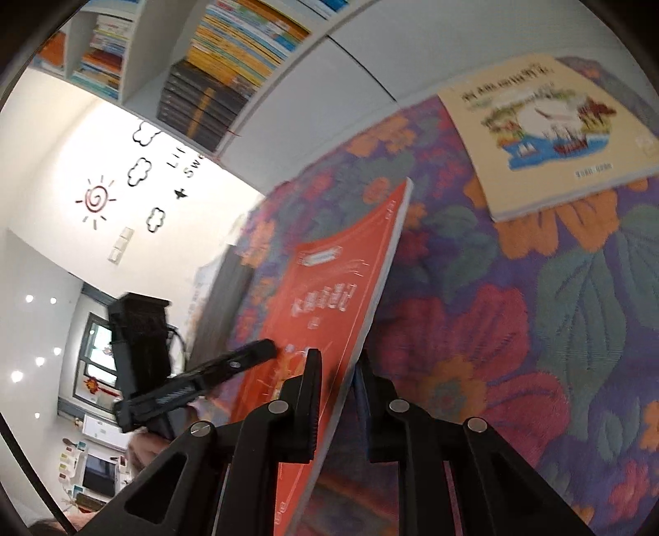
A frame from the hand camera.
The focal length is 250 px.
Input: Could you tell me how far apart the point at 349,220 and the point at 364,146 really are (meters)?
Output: 0.138 m
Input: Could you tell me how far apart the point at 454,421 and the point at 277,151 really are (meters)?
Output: 0.621 m
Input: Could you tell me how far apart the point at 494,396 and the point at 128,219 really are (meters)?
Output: 1.902 m
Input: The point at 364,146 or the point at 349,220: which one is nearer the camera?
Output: the point at 349,220
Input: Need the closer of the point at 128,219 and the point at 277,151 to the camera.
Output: the point at 277,151
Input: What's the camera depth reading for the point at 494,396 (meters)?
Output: 0.095 m
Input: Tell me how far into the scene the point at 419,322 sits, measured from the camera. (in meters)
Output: 0.145 m
